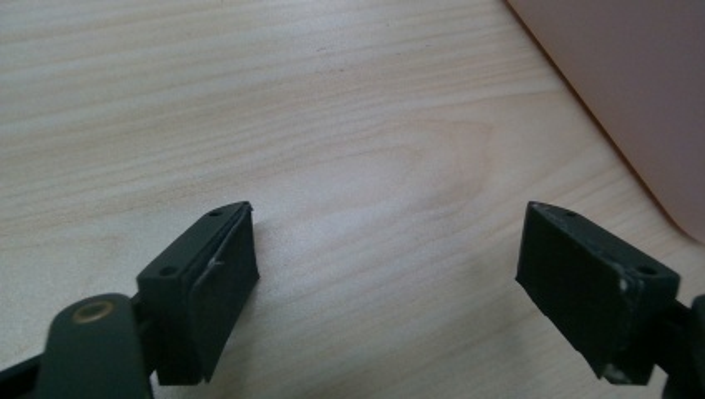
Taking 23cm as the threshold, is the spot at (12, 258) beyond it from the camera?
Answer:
Nope.
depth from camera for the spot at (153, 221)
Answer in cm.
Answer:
The spot at (153, 221) sits about 10.5cm away.
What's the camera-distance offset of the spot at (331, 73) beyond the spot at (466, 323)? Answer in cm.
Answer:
Approximately 2.2cm.
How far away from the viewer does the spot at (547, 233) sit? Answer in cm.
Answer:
Around 8.4cm.
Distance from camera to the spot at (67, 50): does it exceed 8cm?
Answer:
Yep.
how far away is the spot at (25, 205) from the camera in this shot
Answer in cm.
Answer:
10.1cm, roughly.
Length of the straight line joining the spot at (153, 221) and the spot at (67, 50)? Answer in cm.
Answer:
Estimated: 6.8cm.
